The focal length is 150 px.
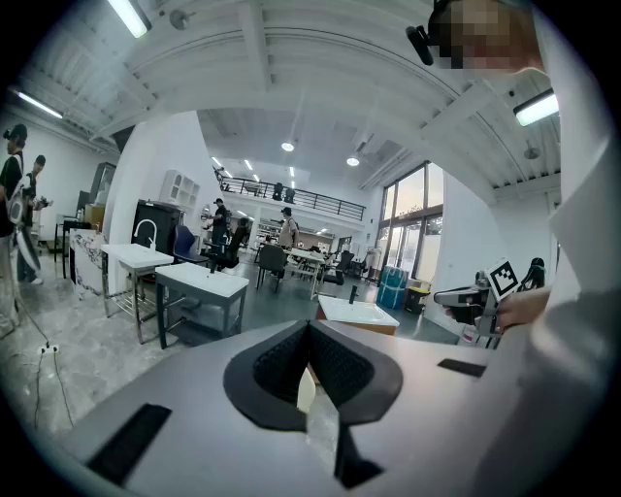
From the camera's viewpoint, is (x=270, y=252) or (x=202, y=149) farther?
(x=202, y=149)

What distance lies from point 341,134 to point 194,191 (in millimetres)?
5318

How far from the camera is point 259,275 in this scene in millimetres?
2354

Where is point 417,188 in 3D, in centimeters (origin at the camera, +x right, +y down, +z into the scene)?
(368.9, -203.5, 400.4)

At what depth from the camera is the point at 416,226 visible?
3.928m

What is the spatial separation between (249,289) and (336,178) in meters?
6.377

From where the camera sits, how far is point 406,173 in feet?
15.469

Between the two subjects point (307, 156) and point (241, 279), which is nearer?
point (241, 279)

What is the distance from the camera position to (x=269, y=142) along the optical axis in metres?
5.238

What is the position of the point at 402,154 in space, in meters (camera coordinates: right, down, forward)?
(3.322, -3.321, 4.065)

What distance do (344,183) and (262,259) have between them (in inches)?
236.00

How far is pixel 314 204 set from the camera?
6596 millimetres

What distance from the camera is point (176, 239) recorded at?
60.80 inches

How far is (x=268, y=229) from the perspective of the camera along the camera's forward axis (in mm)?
6510

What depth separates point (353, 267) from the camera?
5.745m

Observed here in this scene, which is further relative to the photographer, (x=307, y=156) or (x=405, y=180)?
(x=307, y=156)

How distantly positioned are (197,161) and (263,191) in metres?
3.898
